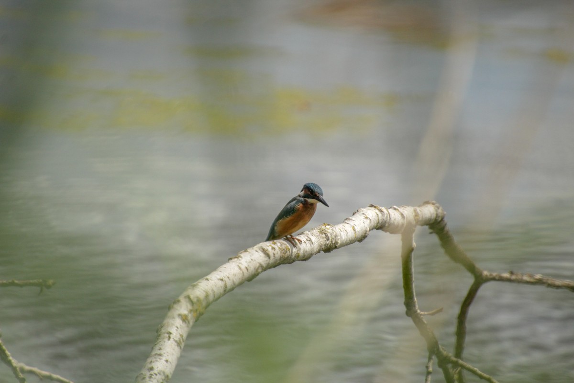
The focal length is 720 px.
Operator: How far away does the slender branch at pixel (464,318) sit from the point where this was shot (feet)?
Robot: 4.8 feet
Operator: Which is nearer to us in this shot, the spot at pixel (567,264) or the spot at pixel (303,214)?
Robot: The spot at pixel (303,214)
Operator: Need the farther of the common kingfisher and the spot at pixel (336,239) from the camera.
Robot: The common kingfisher
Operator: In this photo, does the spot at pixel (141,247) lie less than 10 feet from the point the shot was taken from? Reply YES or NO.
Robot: YES
